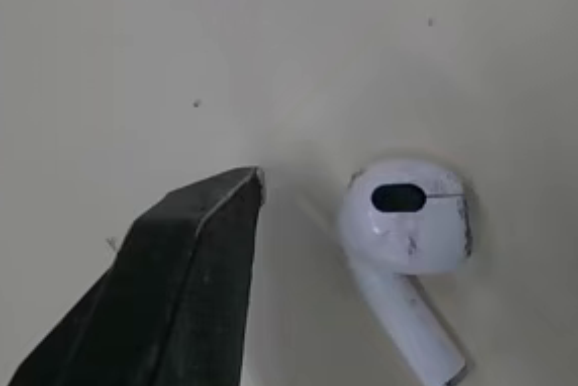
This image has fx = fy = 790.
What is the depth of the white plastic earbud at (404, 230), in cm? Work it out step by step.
Physical size ≈ 2.7 cm
Opposite edges: (404, 160), (404, 358)
Size in the image = 358 - 160 = 198 px
Distance = focal length * physical size / size in the image = 790 * 2.7 / 198 = 10.8 cm
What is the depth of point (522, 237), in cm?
10.7
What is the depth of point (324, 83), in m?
0.110
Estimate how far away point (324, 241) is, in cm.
11.0
